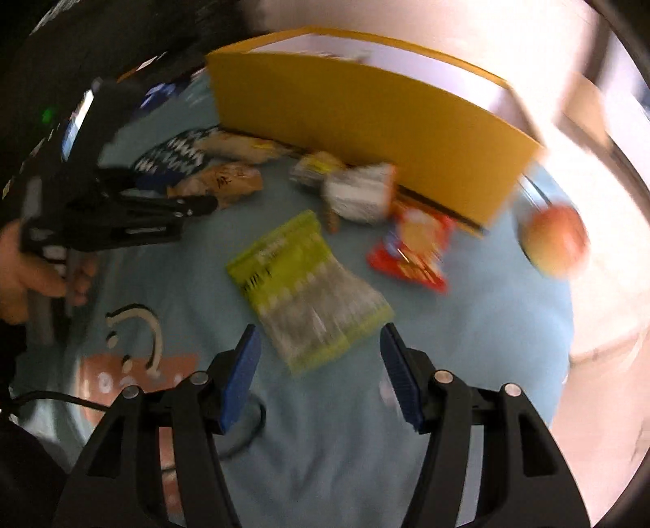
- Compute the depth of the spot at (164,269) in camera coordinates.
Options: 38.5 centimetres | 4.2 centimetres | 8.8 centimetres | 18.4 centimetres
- 18.4 centimetres
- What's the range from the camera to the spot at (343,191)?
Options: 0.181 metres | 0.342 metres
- 0.181 metres
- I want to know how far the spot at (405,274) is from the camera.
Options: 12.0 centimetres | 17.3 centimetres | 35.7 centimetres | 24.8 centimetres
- 17.3 centimetres
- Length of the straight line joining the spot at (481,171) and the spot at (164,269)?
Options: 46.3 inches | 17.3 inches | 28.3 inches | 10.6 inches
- 10.6 inches
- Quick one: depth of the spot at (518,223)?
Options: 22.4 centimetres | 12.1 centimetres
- 22.4 centimetres
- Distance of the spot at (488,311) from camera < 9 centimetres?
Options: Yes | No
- No
